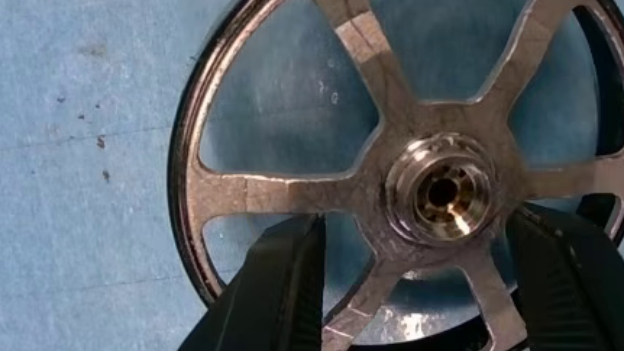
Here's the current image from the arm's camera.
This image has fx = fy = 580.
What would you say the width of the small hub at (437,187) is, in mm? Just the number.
19
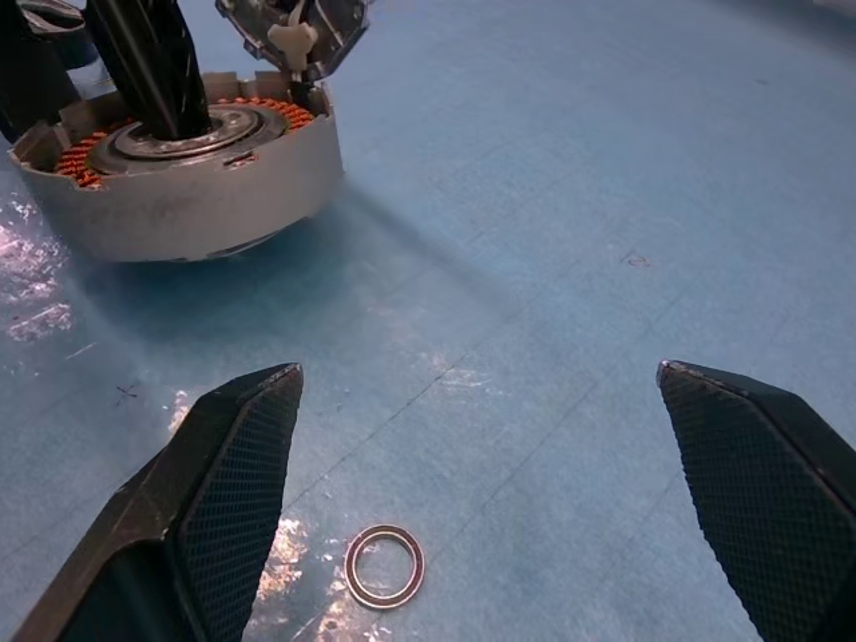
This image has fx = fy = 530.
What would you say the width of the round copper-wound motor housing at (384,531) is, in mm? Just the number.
21
